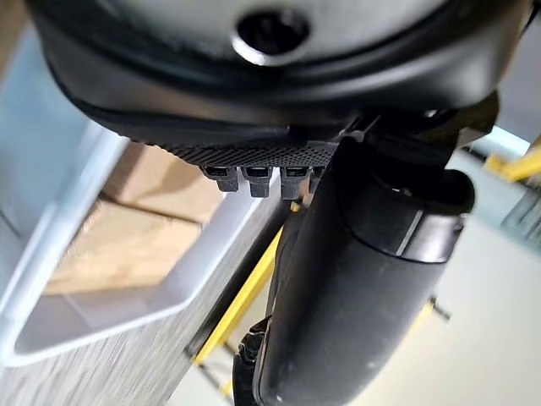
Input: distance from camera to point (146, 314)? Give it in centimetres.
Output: 53.6 cm.
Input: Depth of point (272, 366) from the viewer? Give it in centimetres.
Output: 8.5 cm.
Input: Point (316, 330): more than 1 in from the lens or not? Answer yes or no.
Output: Yes.
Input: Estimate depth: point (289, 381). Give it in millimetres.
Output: 82 mm.
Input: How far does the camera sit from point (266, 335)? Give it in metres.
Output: 0.095 m.
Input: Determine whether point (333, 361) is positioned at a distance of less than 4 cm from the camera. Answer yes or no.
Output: No.
